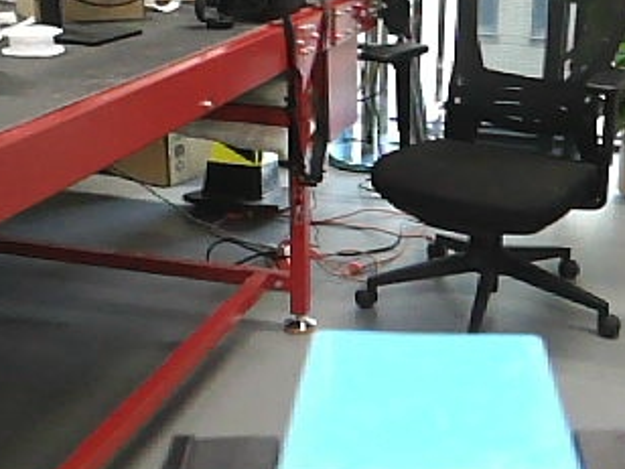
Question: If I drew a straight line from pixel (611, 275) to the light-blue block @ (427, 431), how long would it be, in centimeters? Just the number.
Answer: 310.1

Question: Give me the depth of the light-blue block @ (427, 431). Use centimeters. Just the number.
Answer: 9.5

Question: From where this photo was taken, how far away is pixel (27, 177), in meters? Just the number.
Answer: 1.284

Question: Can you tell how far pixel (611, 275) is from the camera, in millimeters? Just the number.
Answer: 3055

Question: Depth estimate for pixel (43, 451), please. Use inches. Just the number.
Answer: 82.8

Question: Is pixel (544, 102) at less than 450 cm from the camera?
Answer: Yes.

